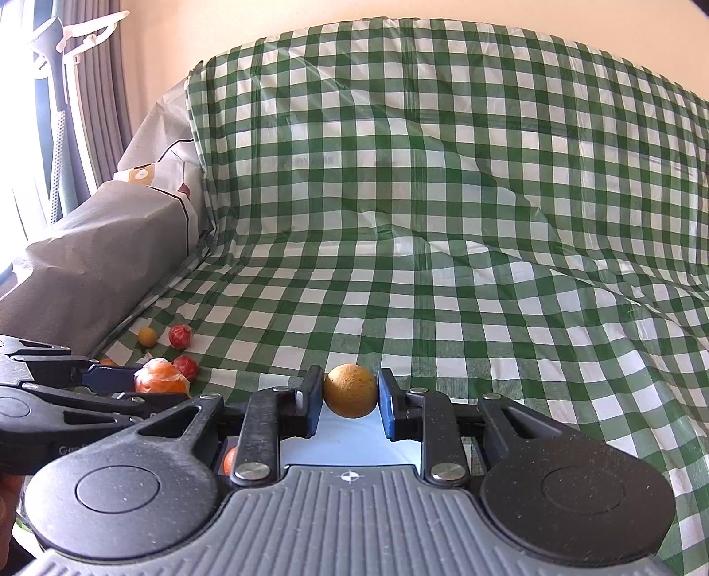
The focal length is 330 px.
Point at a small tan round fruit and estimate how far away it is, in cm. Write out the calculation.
Position in the image: (350, 390)
Edges: (350, 363), (350, 418)
Span in pixels = 418 - 363 = 55 px
Actual span ≈ 2.1 cm
Depth = focal length * actual span / span in pixels = 330 * 2.1 / 55 = 12.6 cm
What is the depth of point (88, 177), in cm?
64.0
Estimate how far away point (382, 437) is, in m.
0.274
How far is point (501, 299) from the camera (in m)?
0.440
